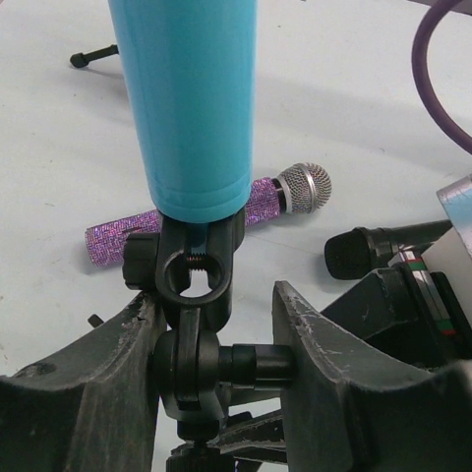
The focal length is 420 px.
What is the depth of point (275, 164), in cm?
46.4
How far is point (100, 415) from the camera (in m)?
0.063
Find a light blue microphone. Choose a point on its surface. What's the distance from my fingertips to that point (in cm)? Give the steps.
Where the fingertips would meet: pixel (222, 290), depth: about 14.9 cm
Light blue microphone: pixel (185, 38), depth: about 8.4 cm
Forward = object depth - fingertip depth = 8.4 - 14.9 = -6.5 cm
Right of the fingertips: about -0.7 cm
Down from the fingertips: about -5.9 cm
Distance = sqrt(forward^2 + right^2 + down^2) = sqrt((-6.5)^2 + (-0.7)^2 + (-5.9)^2) = 8.8 cm
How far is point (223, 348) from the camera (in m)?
0.111
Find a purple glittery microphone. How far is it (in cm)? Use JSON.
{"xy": [295, 192], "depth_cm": 40.0}
